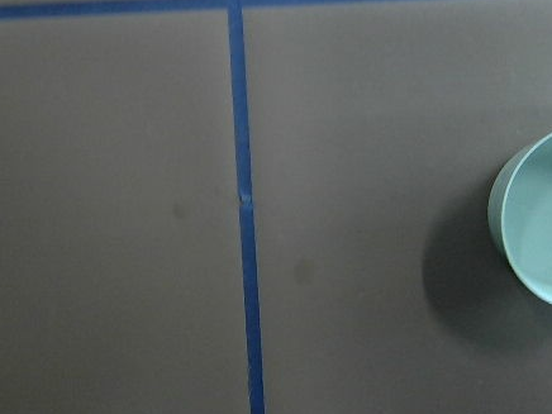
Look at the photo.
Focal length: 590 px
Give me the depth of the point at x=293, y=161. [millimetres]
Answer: 394 millimetres
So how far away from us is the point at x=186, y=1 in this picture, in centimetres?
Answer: 37.8 centimetres
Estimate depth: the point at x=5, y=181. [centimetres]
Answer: 37.9 centimetres
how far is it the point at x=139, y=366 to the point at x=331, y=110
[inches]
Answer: 8.5 inches
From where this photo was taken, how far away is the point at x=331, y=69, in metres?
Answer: 0.390 metres
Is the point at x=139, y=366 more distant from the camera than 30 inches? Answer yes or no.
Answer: No
